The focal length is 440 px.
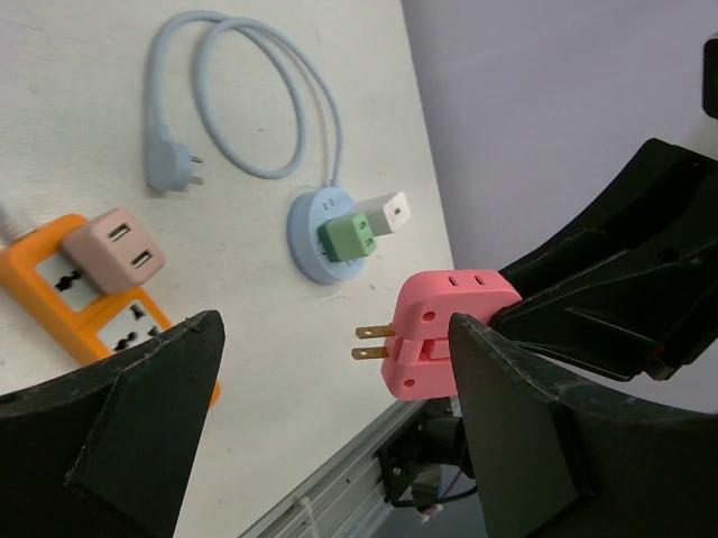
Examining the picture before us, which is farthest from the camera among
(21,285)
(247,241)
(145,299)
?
(247,241)

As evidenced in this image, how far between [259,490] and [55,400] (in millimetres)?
349

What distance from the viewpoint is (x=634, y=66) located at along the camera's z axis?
2.074ft

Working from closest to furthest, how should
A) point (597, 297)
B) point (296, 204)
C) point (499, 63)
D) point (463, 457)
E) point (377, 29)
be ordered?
1. point (597, 297)
2. point (296, 204)
3. point (463, 457)
4. point (377, 29)
5. point (499, 63)

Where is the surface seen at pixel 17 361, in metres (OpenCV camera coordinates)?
(-0.190, 0.050, 0.249)

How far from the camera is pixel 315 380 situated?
453mm

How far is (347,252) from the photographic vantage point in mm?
433

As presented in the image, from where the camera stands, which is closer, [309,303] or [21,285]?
[21,285]

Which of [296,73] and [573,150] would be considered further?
[573,150]

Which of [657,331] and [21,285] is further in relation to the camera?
[21,285]

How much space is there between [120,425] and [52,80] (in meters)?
0.292

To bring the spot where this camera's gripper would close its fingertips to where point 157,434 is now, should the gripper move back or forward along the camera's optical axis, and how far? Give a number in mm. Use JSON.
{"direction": "back", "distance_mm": 49}

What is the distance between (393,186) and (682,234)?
0.483 m

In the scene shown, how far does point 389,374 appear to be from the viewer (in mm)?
206

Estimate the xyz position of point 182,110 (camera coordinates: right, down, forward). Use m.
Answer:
(-0.139, -0.135, 0.361)

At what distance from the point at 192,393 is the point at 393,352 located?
99 millimetres

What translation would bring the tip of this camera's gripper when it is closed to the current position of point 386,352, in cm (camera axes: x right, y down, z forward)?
(2.2, 2.0, 5.5)

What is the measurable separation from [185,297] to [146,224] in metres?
0.062

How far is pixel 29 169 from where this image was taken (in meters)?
0.266

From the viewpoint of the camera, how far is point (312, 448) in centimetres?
43.8

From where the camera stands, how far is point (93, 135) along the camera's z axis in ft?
0.984

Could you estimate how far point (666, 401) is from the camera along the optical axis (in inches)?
26.75

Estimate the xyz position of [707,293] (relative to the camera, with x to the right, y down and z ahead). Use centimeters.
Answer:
(15.1, 0.8, 18.4)

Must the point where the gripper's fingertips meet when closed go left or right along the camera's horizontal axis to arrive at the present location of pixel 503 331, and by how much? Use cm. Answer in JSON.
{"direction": "right", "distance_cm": 7.3}

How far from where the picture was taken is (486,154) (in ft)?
2.504

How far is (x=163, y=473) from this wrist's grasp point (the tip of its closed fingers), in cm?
6.8

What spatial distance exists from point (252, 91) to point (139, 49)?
0.384ft
